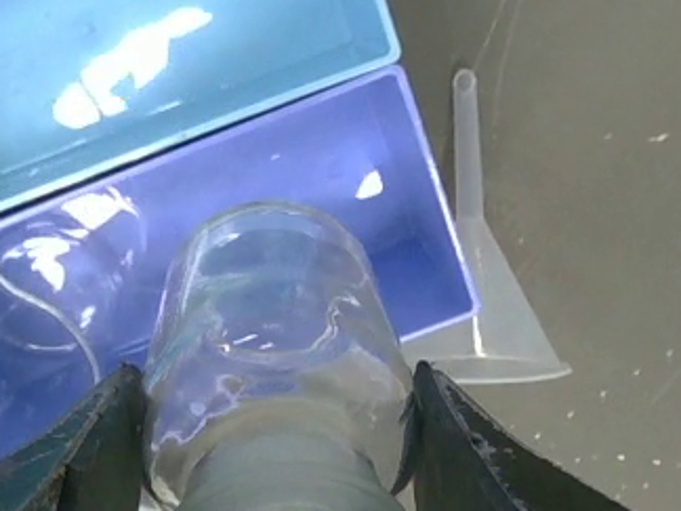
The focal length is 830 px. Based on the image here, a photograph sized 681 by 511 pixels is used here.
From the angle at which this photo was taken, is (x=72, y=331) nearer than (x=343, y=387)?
No

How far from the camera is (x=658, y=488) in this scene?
34.5 centimetres

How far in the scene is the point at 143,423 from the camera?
0.407ft

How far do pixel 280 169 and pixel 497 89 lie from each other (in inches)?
3.14

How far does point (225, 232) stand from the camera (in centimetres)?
16.1

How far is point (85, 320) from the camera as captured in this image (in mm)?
290

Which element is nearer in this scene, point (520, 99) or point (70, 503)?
point (70, 503)

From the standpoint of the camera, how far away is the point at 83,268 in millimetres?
285

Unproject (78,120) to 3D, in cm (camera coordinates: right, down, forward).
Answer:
(-8.6, -4.4, 26.8)

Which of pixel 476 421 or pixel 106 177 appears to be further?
pixel 106 177

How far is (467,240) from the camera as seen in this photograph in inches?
11.95

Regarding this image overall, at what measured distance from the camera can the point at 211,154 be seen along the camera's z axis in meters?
0.28

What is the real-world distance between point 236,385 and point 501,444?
0.126ft

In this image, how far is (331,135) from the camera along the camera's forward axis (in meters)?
0.28

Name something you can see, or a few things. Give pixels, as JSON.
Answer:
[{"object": "held beaker", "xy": [274, 497]}]

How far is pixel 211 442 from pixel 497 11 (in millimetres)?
210

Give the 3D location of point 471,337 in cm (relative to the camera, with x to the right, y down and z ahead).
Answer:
(4.9, 3.1, 31.4)

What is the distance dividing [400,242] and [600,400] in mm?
110
